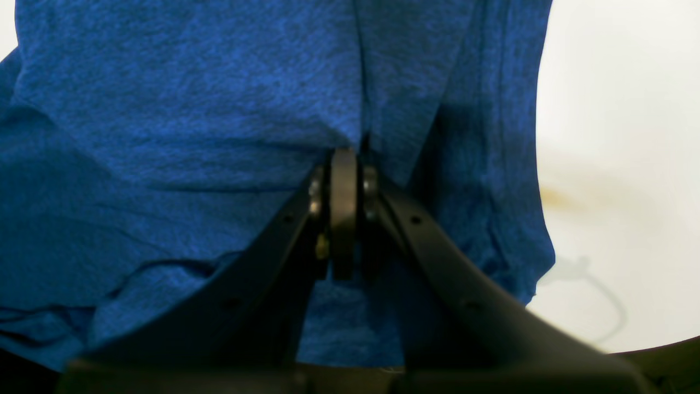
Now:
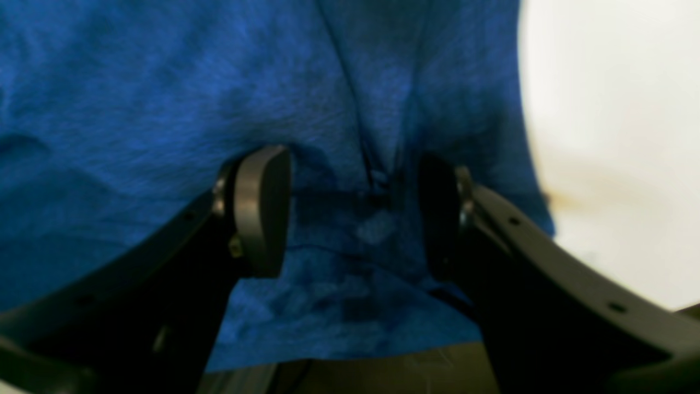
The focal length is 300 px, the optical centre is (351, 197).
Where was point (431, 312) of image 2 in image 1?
hidden
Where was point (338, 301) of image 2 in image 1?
[342, 308]
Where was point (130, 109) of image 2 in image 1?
[170, 108]
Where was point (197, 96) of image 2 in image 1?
[237, 104]
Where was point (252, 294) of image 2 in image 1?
hidden
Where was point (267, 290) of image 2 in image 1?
hidden
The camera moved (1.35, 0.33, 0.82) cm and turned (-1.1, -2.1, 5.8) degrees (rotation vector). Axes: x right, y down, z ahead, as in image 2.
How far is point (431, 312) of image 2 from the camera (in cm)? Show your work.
In image 1: hidden, so can't triangulate
Estimated depth ≈ 14.9 cm
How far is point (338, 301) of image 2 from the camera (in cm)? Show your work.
In image 1: (342, 308)
Lens distortion: small
Without the rotation = (342, 308) rotated by (1.1, 2.1, -5.8) degrees = (364, 301)
Shift in x = 364 - 338 = 26 px
Pixels from centre = 364 - 351 = 13 px
Depth = (focal length · move right - pixels from centre · move ahead) / shift = (300 · 1.35 - 13 · 0.82) / 26 = (405 - 10.66) / 26 = 394.34 / 26 = 15.2 cm
